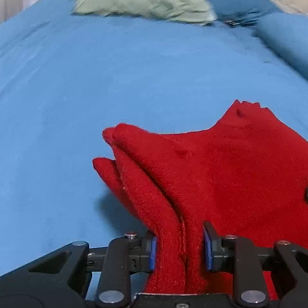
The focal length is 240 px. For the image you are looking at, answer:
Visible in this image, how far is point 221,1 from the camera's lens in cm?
108.9

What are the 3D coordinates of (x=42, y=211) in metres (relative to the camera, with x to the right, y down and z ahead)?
(-0.116, 0.056, 0.224)

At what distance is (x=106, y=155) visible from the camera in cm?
29.5

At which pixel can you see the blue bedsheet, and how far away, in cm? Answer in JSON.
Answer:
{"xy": [56, 95], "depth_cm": 38.3}

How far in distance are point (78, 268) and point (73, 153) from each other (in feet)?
0.74

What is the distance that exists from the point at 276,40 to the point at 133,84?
75.3 cm

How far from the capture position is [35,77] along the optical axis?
0.42 metres

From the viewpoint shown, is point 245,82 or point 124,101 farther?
point 245,82

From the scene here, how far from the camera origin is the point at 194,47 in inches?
27.37

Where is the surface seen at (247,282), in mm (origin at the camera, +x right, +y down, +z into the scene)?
(28, 40, 63)

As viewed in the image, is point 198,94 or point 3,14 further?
point 3,14

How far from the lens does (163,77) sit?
491mm

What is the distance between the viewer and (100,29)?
70.2 cm

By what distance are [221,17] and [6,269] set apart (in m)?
1.36

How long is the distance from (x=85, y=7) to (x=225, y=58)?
64.5cm

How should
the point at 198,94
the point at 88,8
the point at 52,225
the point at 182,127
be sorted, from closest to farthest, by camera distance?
the point at 52,225 → the point at 182,127 → the point at 198,94 → the point at 88,8

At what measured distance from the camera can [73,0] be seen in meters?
0.99

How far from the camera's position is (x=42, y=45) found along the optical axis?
21.40 inches
